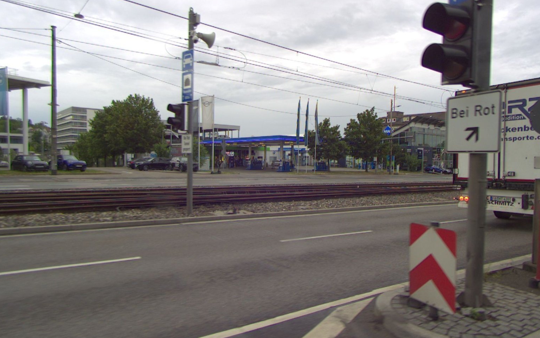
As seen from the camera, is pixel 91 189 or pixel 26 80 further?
pixel 26 80

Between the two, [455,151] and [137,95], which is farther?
[137,95]

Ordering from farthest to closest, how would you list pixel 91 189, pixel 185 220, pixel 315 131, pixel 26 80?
pixel 315 131, pixel 26 80, pixel 91 189, pixel 185 220

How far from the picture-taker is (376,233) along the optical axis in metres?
8.68

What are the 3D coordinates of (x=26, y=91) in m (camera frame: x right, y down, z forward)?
(-26.36, -8.08, 37.02)

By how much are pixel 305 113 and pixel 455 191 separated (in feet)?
127

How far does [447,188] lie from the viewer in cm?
1077

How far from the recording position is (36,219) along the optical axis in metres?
8.35

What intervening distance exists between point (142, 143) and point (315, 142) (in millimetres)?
27548

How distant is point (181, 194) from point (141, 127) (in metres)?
44.5

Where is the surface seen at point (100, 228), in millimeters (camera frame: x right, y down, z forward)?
(-4106, 1374, 8355)

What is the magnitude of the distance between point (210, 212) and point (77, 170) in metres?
22.9

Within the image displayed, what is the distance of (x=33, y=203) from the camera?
415 inches

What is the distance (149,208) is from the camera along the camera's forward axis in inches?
434

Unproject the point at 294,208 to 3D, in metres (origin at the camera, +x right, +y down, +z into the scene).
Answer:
(0.87, 1.37, 12.58)

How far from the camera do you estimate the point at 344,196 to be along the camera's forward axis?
16.8 metres

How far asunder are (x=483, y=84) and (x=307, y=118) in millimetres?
39370

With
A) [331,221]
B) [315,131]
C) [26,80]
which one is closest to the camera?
[331,221]

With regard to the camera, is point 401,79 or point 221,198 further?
point 221,198

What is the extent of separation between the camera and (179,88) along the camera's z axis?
10.5 m

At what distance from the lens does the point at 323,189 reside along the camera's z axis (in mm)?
18238

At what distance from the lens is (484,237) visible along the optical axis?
853 cm

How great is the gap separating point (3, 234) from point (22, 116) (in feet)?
121
